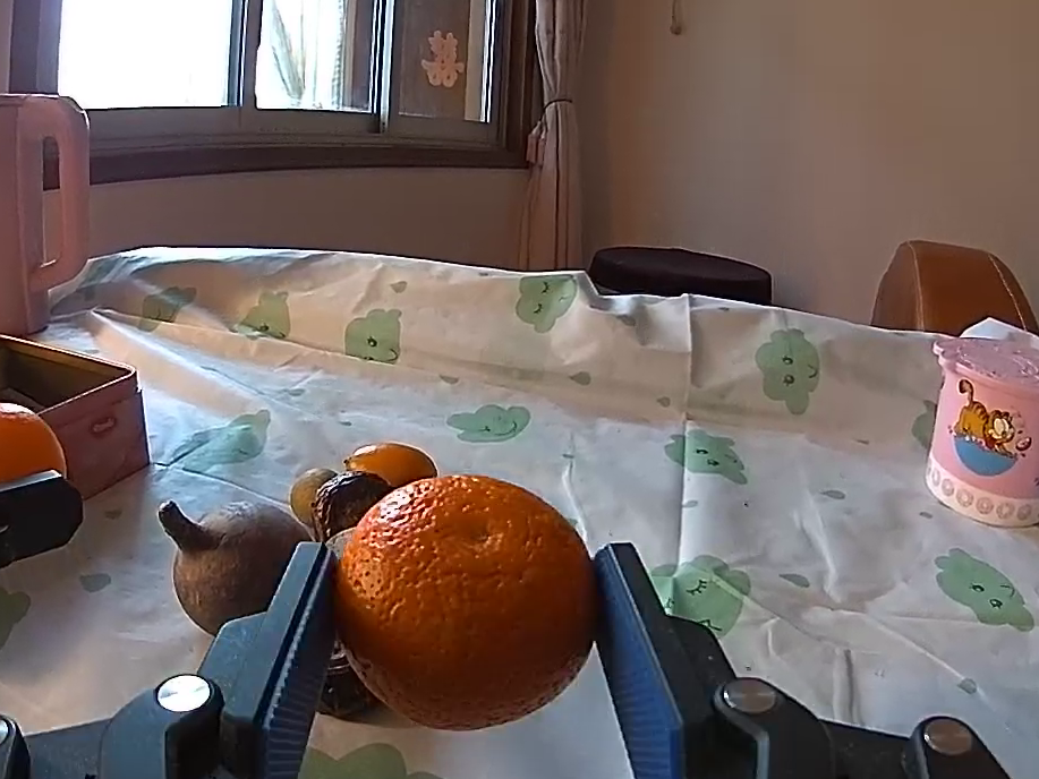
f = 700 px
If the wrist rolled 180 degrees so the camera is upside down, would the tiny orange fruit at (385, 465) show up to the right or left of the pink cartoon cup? right
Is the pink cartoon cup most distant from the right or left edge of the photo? left
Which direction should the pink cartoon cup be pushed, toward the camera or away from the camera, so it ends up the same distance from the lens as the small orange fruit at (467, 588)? toward the camera
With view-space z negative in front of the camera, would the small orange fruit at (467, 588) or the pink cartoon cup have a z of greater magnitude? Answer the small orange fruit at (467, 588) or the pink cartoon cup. the pink cartoon cup
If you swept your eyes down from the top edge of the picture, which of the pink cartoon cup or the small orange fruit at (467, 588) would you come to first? the pink cartoon cup
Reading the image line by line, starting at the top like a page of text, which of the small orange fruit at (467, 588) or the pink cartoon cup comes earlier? the pink cartoon cup
